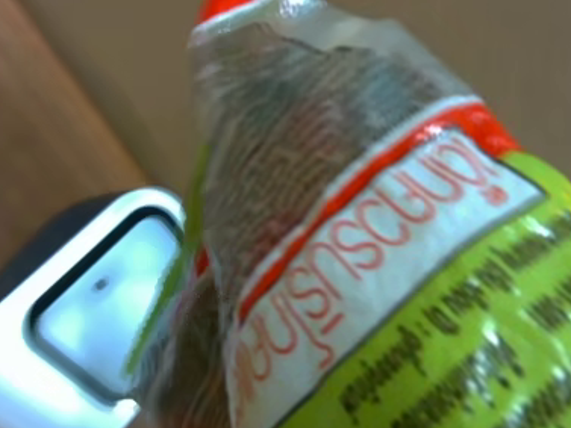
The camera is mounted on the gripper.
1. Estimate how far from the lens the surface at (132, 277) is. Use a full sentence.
The z-distance from the camera to the surface at (132, 277) is 237 millimetres.
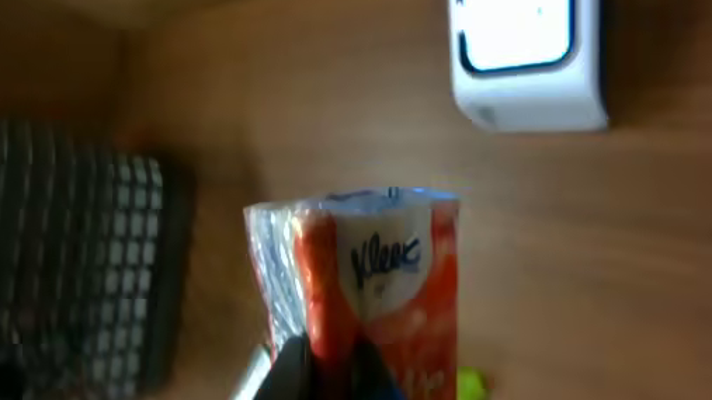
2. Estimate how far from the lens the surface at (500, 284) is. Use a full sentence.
The z-distance from the camera to the surface at (500, 284) is 332 millimetres.
